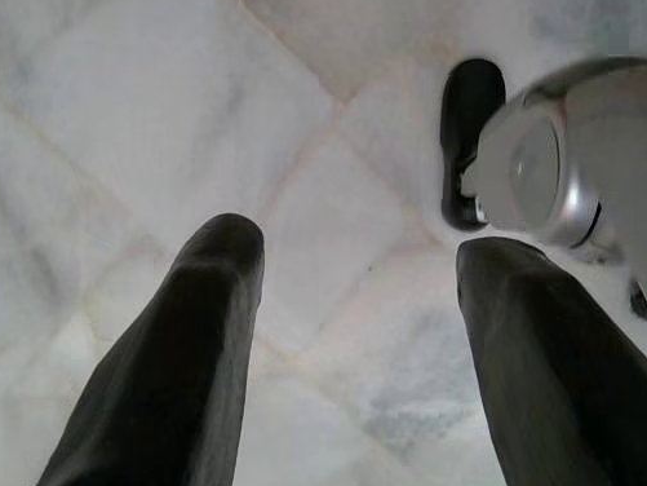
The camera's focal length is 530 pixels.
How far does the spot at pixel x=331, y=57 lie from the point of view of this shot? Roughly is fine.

60 cm

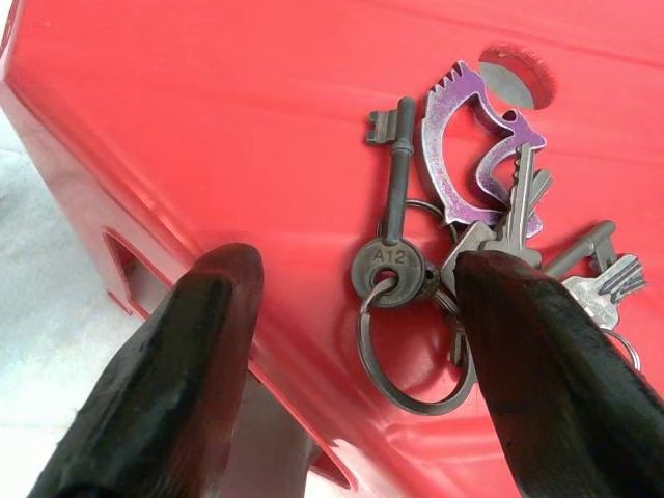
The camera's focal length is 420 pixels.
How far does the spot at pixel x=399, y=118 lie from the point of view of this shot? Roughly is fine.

12 cm

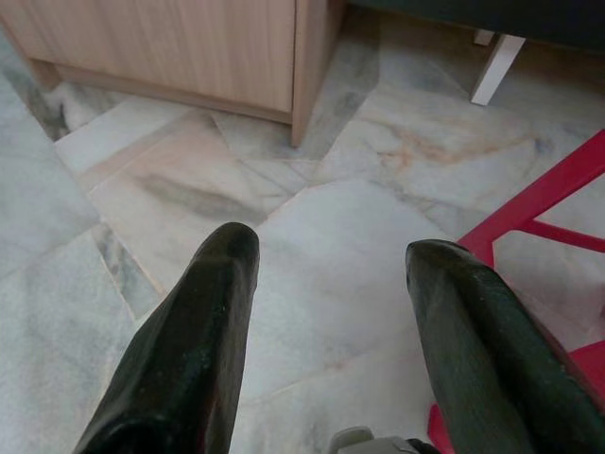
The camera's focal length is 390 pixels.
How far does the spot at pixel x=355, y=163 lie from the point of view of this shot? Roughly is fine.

79 cm

